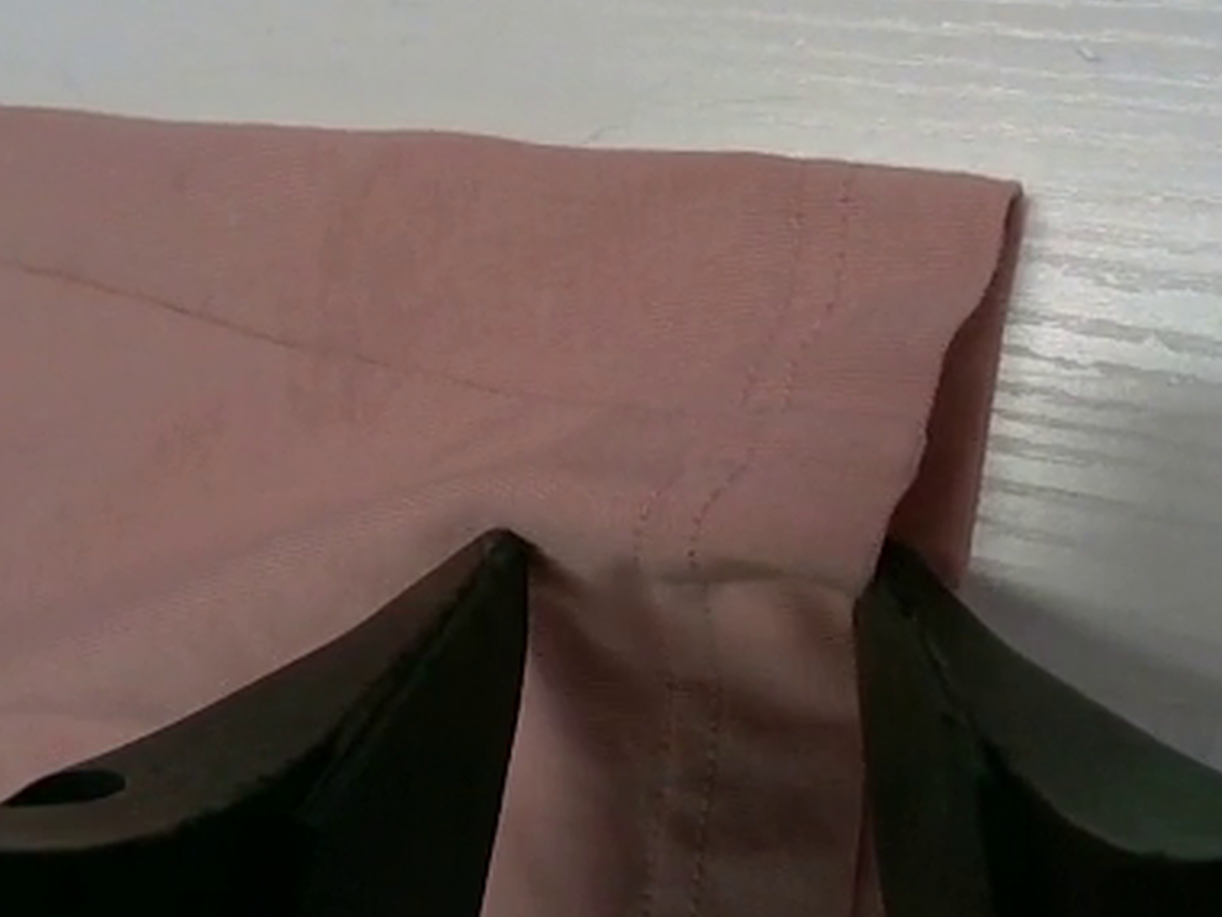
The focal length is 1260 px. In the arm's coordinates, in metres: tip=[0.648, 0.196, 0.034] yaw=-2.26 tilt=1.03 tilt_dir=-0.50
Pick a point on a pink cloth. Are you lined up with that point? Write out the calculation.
Pink cloth: pixel (104, 410)
Going straight down, the gripper lands at: (701, 561)
Error right in the image ≈ -0.092 m
Error up in the image ≈ 0.021 m
Image right, in the arm's axes = (cos(yaw), sin(yaw)) = (cos(-2.26), sin(-2.26)) = (-0.636, -0.772)
Image up, in the arm's axes = (-sin(yaw), cos(yaw)) = (0.772, -0.636)
Move = error right · image right + error up · image up = -0.092 · (-0.636, -0.772) + 0.021 · (0.772, -0.636) = (0.075, 0.058) m
Target = tip + move = (0.648, 0.196) + (0.075, 0.058) = (0.723, 0.254) m
Distance to move = √(0.075² + 0.058²) = 0.095 m
Lined up (within 0.02 m)? 0.095 ≥ 0.02, so no
